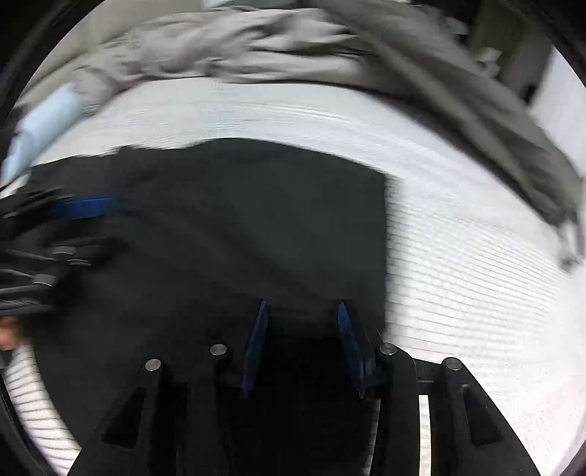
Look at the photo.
- Which has the lower depth value, the spot at (x=136, y=168) or the spot at (x=191, y=260)?
= spot at (x=191, y=260)
- How distant is the spot at (x=419, y=229) from the spot at (x=191, y=260)? I need it in millimeters. A rough figure will do.
= 194
- What depth would a depth sensor at the camera report for the spot at (x=419, y=229)? I need it in millimeters. A rough figure will do.
= 190
- Quick one: depth of the spot at (x=200, y=189)? I need it in millimeters. A rough figure will do.
= 178
- At what distance from the camera does the spot at (x=140, y=115) appear? I need it in millimeters. A rough figure will do.
= 288
